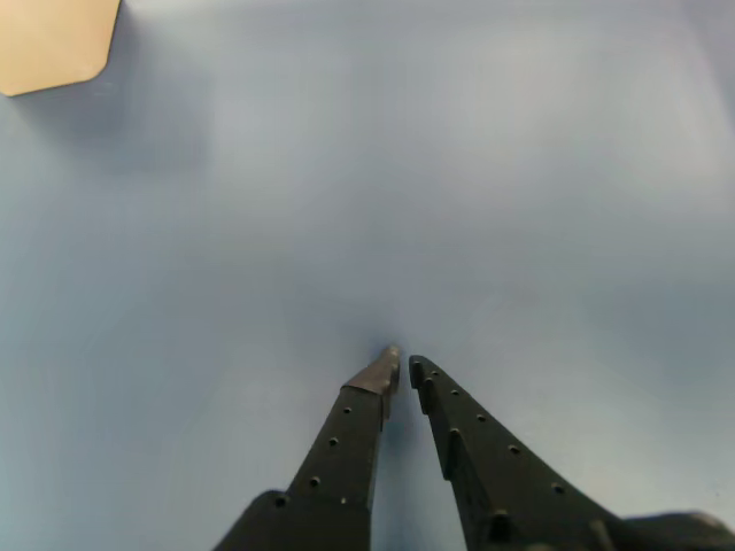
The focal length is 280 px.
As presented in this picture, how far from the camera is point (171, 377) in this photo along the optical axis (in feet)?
0.436

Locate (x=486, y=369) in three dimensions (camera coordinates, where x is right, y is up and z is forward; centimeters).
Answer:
(5.5, -4.0, 12.2)

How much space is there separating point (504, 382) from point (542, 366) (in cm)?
1.7

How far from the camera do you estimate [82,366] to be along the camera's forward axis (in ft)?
0.453

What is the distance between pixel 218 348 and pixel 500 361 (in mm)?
127

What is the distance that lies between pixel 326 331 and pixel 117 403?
0.105 meters

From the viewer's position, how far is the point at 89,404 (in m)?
0.134

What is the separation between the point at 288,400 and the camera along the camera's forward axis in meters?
0.126

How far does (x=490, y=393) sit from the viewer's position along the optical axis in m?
0.120

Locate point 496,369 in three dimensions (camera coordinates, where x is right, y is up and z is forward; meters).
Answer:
(0.059, -0.040, 0.121)

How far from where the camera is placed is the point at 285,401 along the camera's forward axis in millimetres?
126

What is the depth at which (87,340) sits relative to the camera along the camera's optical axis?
0.140 metres

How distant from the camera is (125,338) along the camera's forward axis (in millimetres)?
139
